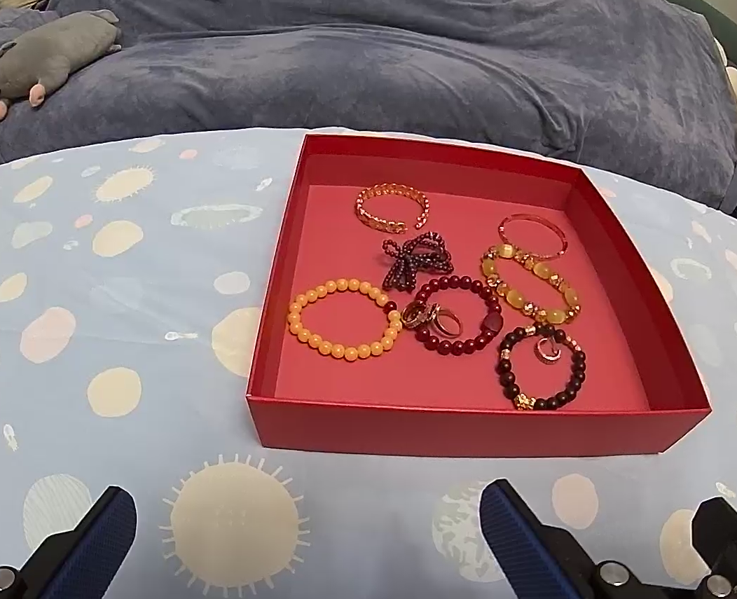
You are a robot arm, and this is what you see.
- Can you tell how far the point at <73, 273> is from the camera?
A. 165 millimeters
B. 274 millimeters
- B
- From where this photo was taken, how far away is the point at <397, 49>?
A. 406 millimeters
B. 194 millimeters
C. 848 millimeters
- C
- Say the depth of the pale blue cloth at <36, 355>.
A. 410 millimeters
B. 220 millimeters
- B
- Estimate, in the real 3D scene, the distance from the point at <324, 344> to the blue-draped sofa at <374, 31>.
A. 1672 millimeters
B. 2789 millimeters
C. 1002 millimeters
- C
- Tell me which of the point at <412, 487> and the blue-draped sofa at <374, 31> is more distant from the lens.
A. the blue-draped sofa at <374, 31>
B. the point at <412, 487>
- A
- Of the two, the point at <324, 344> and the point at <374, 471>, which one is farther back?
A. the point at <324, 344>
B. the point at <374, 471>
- A
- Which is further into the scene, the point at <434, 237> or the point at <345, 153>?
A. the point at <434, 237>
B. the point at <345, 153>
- B
